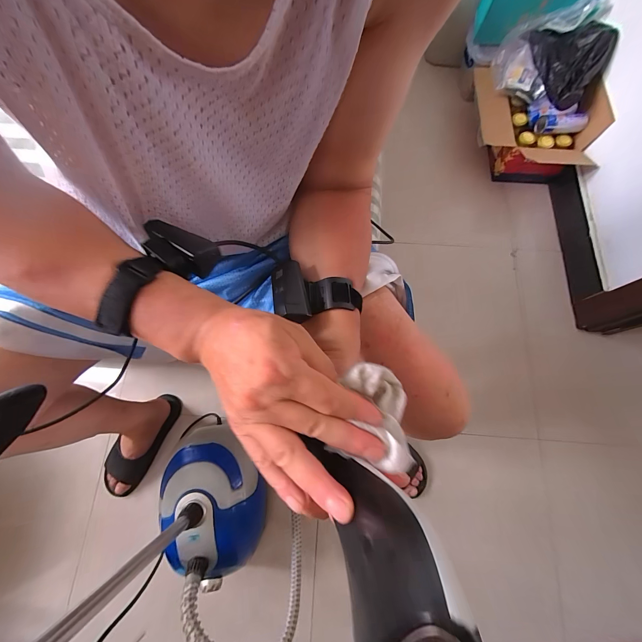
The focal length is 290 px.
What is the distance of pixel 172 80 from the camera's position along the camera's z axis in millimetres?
210

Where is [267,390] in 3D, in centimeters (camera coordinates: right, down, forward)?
(-3.6, 4.8, 20.0)

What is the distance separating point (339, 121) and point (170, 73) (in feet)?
0.447

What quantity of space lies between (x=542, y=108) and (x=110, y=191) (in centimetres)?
136.6

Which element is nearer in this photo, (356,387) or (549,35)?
(356,387)

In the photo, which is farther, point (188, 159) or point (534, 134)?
point (534, 134)

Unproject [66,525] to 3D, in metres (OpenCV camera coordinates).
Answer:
(-0.682, 0.548, 0.787)

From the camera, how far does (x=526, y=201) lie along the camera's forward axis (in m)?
1.074

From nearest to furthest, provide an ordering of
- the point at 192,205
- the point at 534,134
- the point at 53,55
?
the point at 53,55 < the point at 192,205 < the point at 534,134

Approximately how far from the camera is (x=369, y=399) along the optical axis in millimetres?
227

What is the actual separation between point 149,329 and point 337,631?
0.891 metres

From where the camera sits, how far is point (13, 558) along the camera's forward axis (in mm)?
772

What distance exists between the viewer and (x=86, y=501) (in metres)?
0.795

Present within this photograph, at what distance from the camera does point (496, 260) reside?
1.096 m

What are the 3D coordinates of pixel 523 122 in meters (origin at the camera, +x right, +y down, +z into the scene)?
(0.720, -0.706, 1.046)

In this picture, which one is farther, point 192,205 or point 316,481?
point 192,205

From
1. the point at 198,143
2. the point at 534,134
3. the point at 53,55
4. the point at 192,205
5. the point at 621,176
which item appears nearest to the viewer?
the point at 53,55

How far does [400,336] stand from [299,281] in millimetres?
145

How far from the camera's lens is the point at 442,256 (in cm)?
125.9

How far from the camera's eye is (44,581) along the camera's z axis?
0.747 meters

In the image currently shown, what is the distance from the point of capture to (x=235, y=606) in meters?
0.680

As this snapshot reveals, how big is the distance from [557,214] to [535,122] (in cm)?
33.0

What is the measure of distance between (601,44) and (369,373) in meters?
1.447
